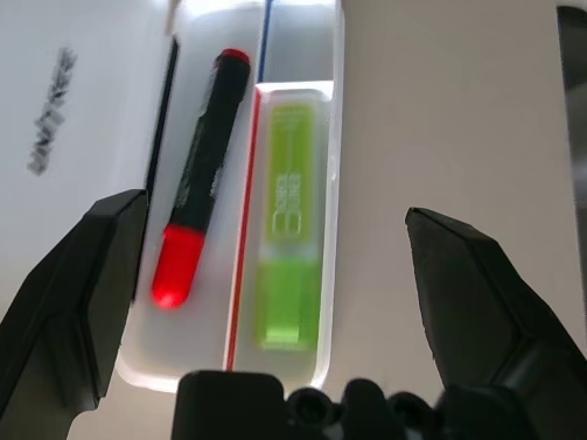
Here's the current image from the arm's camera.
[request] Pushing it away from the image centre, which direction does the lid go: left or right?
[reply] left
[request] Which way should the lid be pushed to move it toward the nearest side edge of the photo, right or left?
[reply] left
